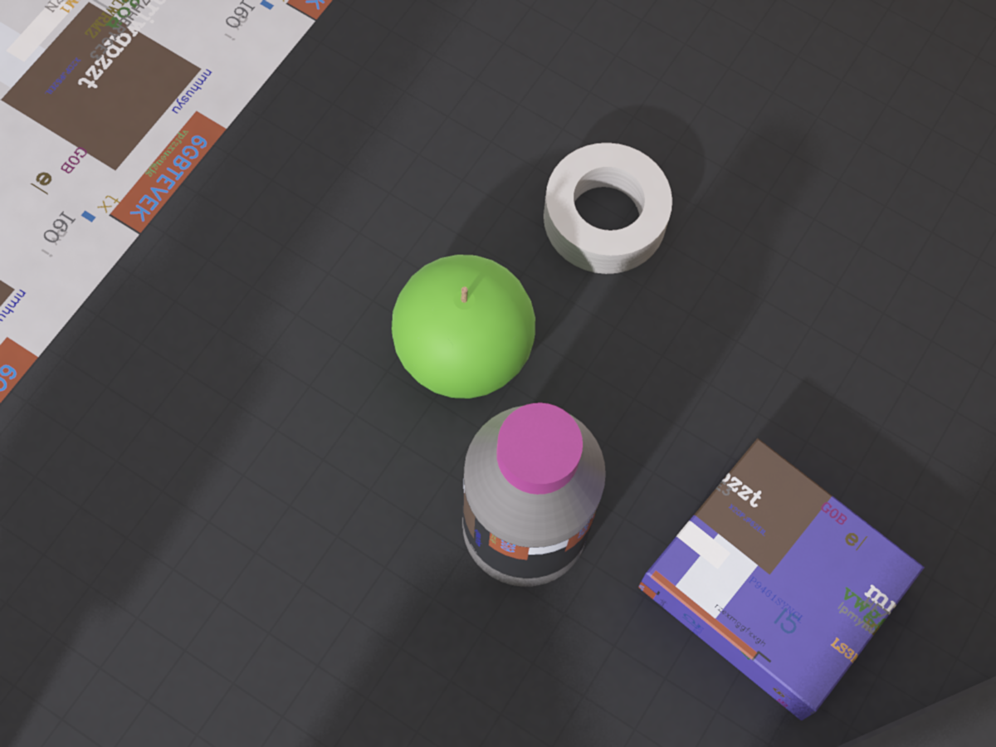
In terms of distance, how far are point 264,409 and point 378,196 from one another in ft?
0.37

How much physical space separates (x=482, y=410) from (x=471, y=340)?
0.176ft

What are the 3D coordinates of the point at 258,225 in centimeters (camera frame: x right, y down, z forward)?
(-10.8, -6.7, 66.7)

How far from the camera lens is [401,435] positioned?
0.63 metres

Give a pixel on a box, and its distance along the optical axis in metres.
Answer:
[781, 579], 0.588 metres

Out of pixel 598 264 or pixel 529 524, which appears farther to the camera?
pixel 598 264

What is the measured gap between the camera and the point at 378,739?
0.59 m

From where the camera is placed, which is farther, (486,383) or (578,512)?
(486,383)

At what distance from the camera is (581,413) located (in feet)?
2.10

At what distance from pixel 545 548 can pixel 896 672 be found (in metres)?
0.16

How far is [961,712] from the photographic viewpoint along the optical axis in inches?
23.16

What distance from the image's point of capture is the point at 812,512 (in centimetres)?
59.9

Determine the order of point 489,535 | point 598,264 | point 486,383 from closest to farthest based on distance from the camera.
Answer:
1. point 489,535
2. point 486,383
3. point 598,264

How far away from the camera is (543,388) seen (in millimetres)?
643

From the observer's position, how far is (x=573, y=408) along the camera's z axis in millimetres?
640

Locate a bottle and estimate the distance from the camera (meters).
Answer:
(530, 494), 0.526 meters

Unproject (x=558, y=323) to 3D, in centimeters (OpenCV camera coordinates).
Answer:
(2.7, -2.2, 65.4)

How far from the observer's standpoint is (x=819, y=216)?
67.7 centimetres

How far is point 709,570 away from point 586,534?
53mm
